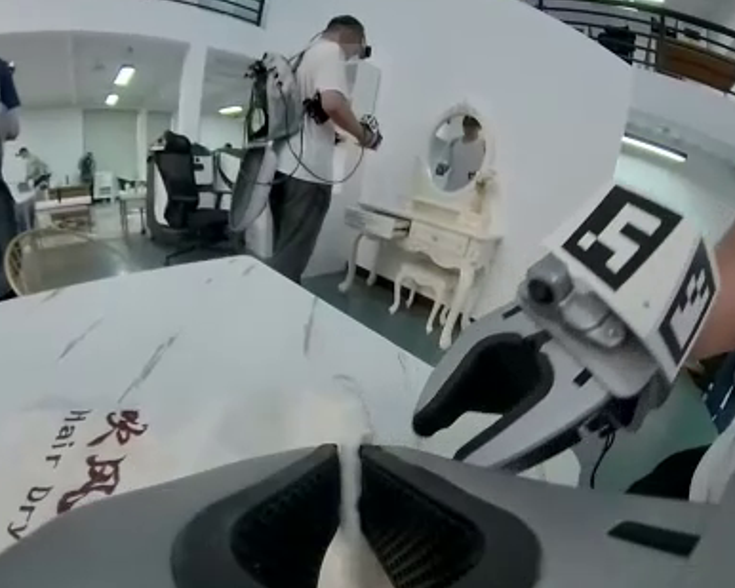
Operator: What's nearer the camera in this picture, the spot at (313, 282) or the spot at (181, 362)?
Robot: The spot at (181, 362).
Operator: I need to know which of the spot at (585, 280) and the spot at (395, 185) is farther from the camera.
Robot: The spot at (395, 185).
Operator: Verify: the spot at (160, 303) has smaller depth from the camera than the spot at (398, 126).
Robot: Yes.
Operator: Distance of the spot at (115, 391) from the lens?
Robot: 22.3 centimeters.
